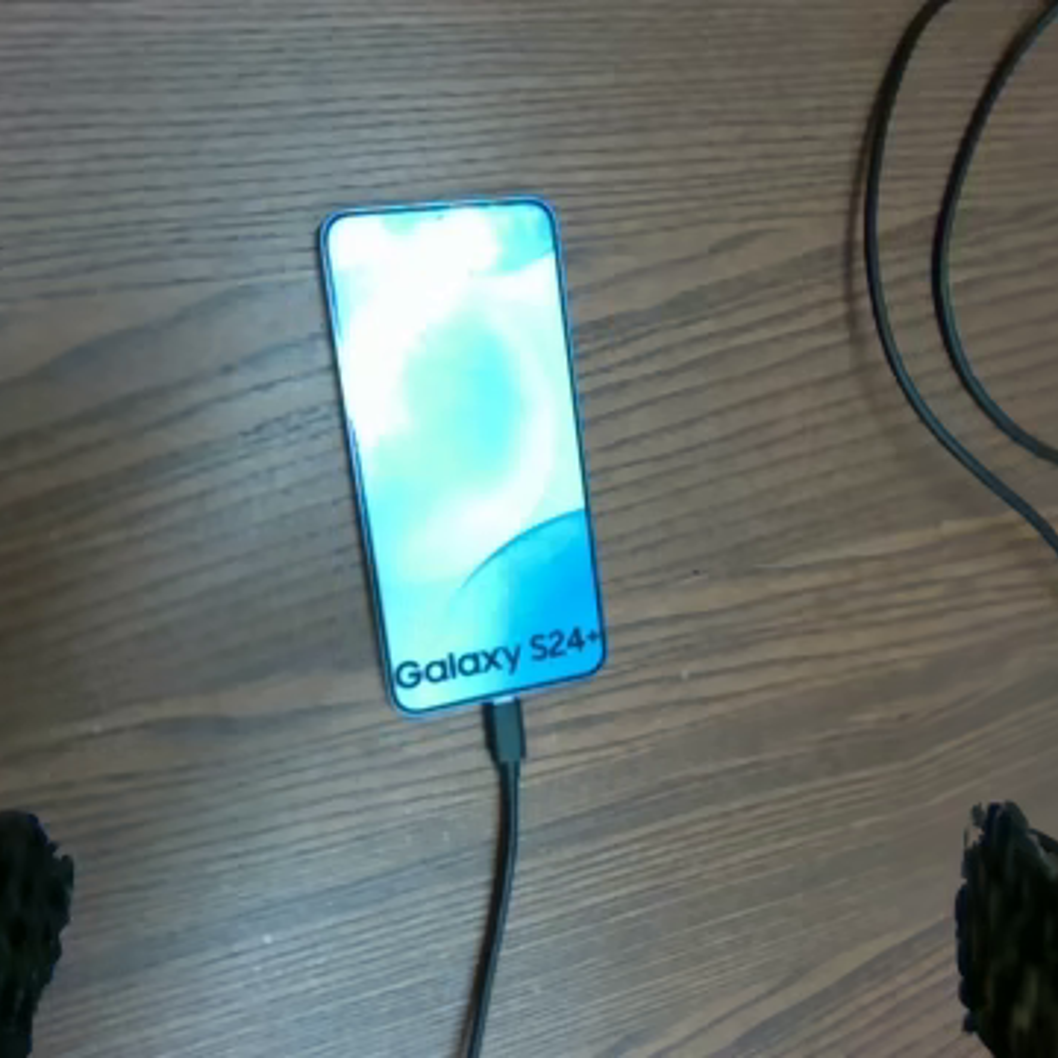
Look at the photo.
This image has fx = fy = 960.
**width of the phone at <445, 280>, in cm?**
7.5 cm

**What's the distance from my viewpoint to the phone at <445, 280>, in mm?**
297 mm

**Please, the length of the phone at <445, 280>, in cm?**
15.7 cm

